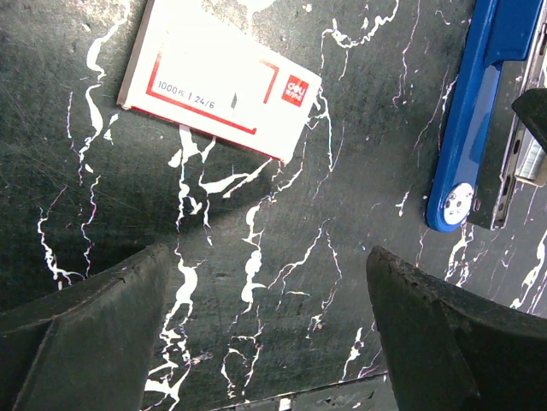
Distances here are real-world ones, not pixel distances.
straight-line distance the spot at (496, 235) to the spot at (55, 388) - 0.312 meters
how much farther the spot at (332, 368) is than the spot at (55, 388) - 0.174 meters
the spot at (332, 332) depth - 0.232 meters
nearer the camera, the spot at (496, 235) or the spot at (106, 69) - the spot at (106, 69)
camera range to the spot at (47, 282) - 0.139 meters
viewer distance to the spot at (277, 268) - 0.192 meters
